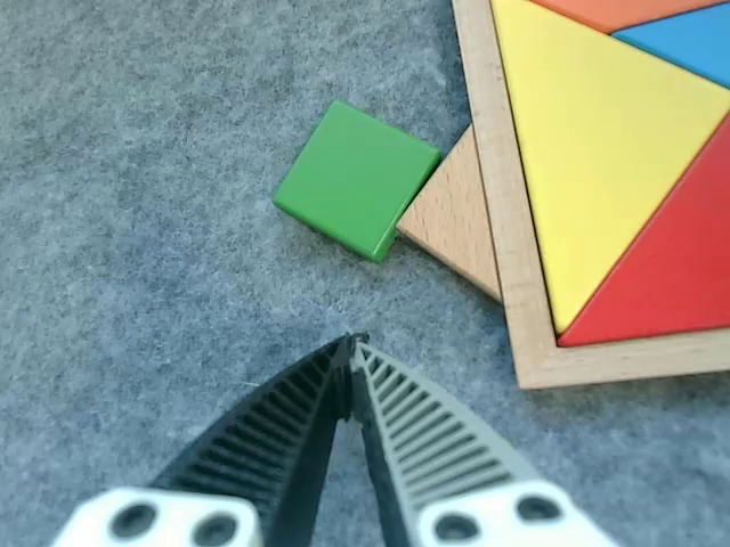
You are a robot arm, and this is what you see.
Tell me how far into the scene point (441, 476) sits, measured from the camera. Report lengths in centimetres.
approximately 8.2 cm
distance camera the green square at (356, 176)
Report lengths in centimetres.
approximately 14.5 cm
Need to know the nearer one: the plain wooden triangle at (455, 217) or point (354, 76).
the plain wooden triangle at (455, 217)
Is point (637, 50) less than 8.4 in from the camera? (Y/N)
Y
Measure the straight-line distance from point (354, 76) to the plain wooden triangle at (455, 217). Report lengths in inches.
approximately 2.4 in
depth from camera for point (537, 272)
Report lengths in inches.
approximately 5.1 in
